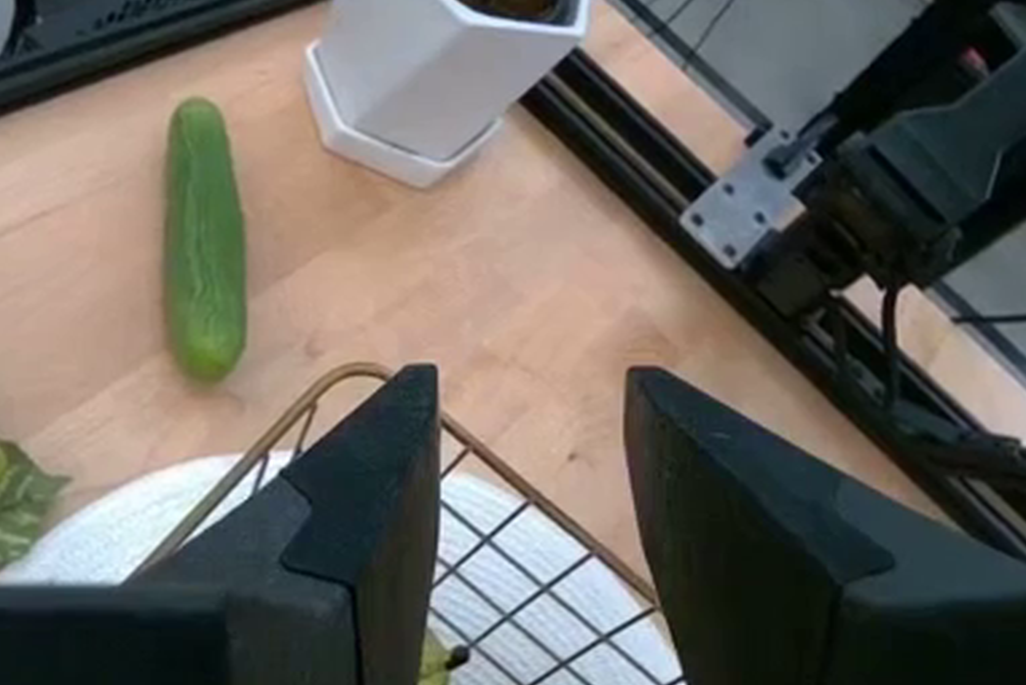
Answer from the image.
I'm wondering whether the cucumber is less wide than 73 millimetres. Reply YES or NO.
YES.
